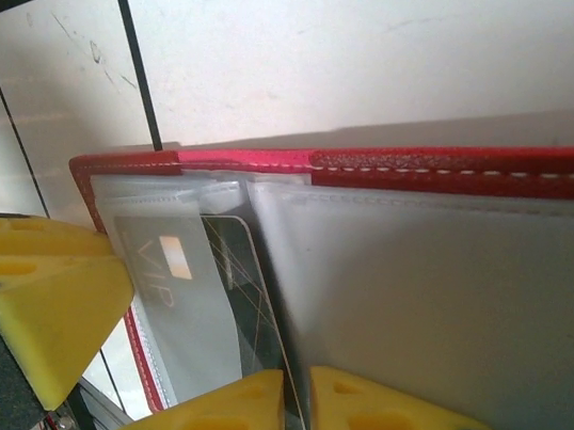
(1) Work out how far left or right the VIP card at (166, 263) is from the claw. Use inches. Answer in a sentence.
Solution: For the fingers to line up with the VIP card at (166, 263), the hand should shift 1.4 inches to the left.
(2) Work out how far left or right the dark credit card at (246, 283) is from the claw. Use inches. Answer in a sentence.
Solution: For the fingers to line up with the dark credit card at (246, 283), the hand should shift 0.4 inches to the left.
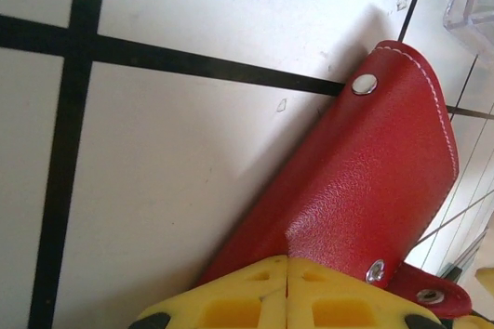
(3) Work out how far left or right the card holder at (376, 194) is from the claw. Use inches. Answer in a sentence.
Solution: For the fingers to line up with the card holder at (376, 194), the hand should shift 1.0 inches to the right.
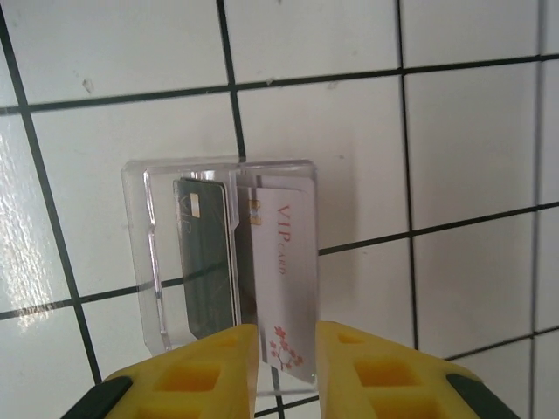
(4) Work out how far left or right the dark card at (205, 262) is from the claw. Use inches. Answer in a sentence.
Solution: For the fingers to line up with the dark card at (205, 262), the hand should shift 1.4 inches to the left.
